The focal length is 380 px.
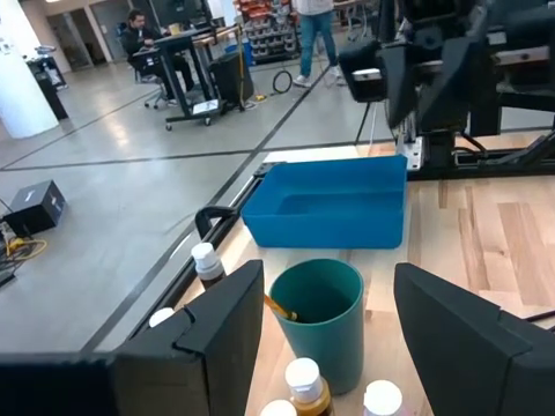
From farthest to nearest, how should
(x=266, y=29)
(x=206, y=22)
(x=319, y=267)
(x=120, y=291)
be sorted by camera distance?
(x=266, y=29)
(x=206, y=22)
(x=120, y=291)
(x=319, y=267)

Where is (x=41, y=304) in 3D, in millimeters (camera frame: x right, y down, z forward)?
(-1332, 546, 2156)

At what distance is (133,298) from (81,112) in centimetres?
493.8

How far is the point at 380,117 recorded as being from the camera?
3349mm

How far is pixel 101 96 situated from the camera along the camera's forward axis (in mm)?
6325

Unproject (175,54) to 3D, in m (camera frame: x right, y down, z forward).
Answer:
(-1.067, -1.603, 3.976)

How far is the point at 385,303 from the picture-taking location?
458mm

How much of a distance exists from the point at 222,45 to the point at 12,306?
13.081 feet

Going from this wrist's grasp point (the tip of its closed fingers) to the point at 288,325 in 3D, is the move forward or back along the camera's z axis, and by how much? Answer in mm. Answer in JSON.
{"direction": "forward", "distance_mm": 206}

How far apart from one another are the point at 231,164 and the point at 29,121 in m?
3.93

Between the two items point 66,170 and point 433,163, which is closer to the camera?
point 433,163

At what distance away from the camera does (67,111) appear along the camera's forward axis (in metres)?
6.11

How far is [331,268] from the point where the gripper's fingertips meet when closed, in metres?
0.26

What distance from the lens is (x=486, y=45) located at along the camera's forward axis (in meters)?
0.28

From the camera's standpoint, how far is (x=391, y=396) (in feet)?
0.84

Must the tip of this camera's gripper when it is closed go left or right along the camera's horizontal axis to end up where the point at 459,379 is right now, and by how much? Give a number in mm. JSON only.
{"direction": "right", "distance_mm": 20}

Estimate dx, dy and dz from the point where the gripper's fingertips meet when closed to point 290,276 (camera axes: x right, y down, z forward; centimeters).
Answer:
(-0.2, 4.7, 25.8)

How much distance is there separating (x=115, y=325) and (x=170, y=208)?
109.2 cm

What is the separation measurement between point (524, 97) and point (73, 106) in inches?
266.19

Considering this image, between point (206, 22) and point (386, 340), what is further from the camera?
point (206, 22)

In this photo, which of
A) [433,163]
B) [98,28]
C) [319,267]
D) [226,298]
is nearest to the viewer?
[226,298]

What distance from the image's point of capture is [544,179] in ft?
1.94

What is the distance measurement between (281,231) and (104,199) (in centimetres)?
300.0

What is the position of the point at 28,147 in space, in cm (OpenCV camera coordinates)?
(-335.7, -81.8, 518.8)

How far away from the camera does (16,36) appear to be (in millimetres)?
5283

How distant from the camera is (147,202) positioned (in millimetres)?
2951

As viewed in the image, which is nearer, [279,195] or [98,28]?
[279,195]
